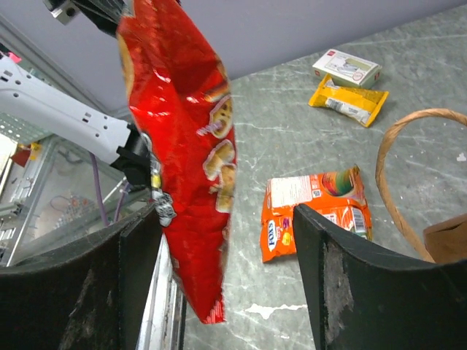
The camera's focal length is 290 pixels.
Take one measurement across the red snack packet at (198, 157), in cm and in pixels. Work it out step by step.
Physical span ≈ 3.6 cm
Edge pixels: (151, 165), (235, 151)
Apparent span = sqrt((235 - 151)^2 + (165 - 151)^2) = 85 px
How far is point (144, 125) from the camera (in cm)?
10.6
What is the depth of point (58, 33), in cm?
61.0
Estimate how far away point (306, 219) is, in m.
0.12
